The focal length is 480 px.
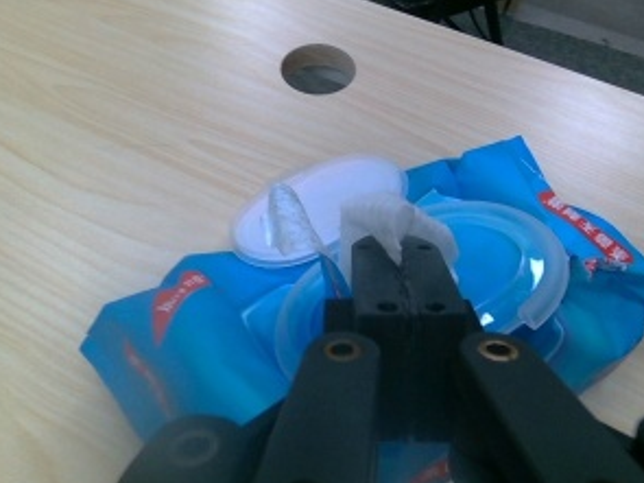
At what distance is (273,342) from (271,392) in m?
0.03

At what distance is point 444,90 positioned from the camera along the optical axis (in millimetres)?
306

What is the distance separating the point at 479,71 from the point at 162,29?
0.22 metres

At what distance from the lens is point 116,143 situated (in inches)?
11.12

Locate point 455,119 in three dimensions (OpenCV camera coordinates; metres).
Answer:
(0.084, -0.077, 0.294)

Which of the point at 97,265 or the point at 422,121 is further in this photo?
the point at 422,121

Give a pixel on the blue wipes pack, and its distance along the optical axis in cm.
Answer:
(158, 344), 15.4 cm

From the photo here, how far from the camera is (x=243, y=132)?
287 millimetres

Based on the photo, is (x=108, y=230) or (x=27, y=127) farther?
(x=27, y=127)

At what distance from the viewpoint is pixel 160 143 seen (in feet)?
0.93

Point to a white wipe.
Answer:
(378,217)

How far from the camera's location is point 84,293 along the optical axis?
0.23 meters

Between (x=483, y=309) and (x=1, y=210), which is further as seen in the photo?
(x=1, y=210)

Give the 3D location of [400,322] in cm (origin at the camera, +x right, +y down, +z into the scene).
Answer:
(1.4, 1.4, 8.2)

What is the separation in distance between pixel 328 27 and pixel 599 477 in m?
0.34

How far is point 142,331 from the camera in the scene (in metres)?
0.16

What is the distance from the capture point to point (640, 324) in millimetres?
186

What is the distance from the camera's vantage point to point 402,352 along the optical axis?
0.268ft

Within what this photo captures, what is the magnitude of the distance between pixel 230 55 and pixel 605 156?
0.25m
